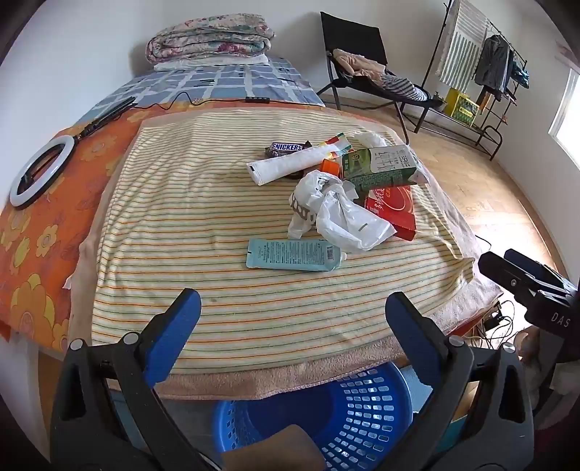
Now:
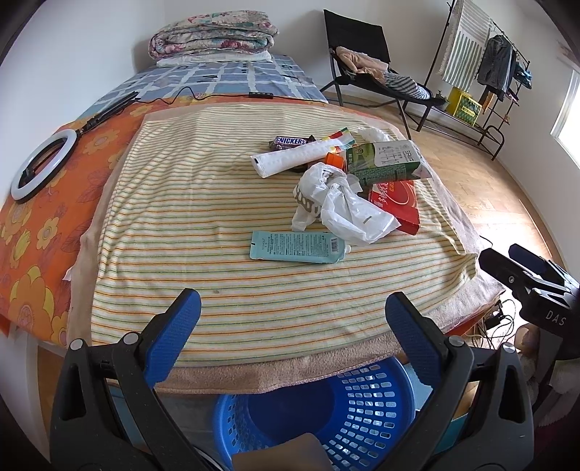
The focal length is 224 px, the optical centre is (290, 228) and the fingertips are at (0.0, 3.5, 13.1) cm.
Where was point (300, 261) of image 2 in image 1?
[296, 269]
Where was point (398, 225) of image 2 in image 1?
[394, 232]
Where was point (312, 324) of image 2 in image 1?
[309, 331]
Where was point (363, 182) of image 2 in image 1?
[359, 188]
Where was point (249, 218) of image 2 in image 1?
[246, 226]
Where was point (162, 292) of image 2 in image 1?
[160, 300]
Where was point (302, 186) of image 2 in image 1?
[297, 194]
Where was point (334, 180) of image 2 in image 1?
[330, 187]
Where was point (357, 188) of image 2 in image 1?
[353, 194]
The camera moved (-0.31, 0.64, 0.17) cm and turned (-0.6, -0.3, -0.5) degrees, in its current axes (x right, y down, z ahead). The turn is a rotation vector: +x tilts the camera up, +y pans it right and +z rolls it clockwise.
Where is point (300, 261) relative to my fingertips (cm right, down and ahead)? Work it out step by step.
Match in image 1: (296, 269)
Lens distortion: small
With the camera's turn undone = (296, 269) rotated by (0.6, 0.3, 0.5) degrees = (297, 267)
Shift in y = 267 − 261 = 6 px, too small to triangulate
Depth by eye ≈ 22.8 cm
Right of the camera = (x − centre x) × depth / focal length = (300 − 290) × 22.8 / 224 = 1.0 cm
Down from the camera = (y − centre y) × depth / focal length = (261 − 228) × 22.8 / 224 = 3.4 cm
From the fingertips = (right, down, depth) − fingertips = (1.0, 3.4, 22.8) − (0.0, 3.5, 13.1) = (1.0, -0.1, 9.7) cm
If I closed now, would that point be between the fingertips? no
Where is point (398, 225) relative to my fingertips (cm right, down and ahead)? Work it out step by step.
Match in image 1: (394, 232)
Lens distortion: small
With the camera's turn undone = (394, 232) rotated by (0.6, 0.3, 0.5) degrees = (395, 231)
Shift in y = 231 − 225 = 6 px, too small to triangulate
Depth by eye ≈ 24.0 cm
Right of the camera ≈ 12.6 cm
Down from the camera ≈ -0.3 cm
From the fingertips = (right, down, depth) − fingertips = (12.6, -0.3, 24.0) − (0.0, 3.5, 13.1) = (12.6, -3.8, 10.9) cm
If I closed now, would that point be between the fingertips? no
